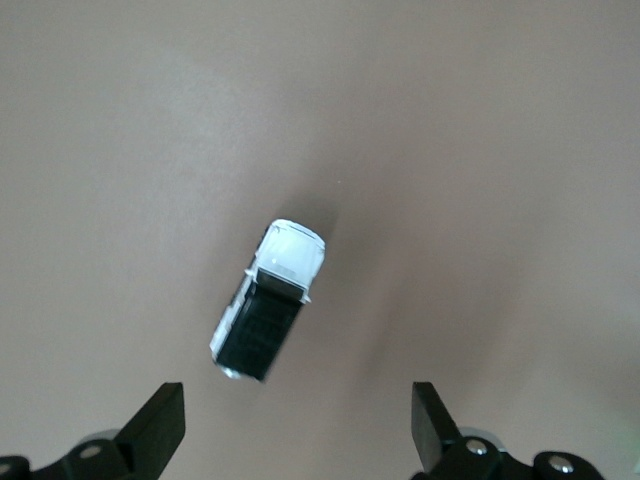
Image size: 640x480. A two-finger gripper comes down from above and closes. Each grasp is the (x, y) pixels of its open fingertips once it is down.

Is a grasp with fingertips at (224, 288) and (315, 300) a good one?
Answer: Yes

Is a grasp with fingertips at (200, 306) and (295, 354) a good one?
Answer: Yes

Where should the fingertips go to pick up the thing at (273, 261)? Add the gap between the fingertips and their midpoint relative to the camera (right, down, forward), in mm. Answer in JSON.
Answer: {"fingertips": [[229, 279], [304, 312]], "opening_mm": 69, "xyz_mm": [-46, 43, 321]}

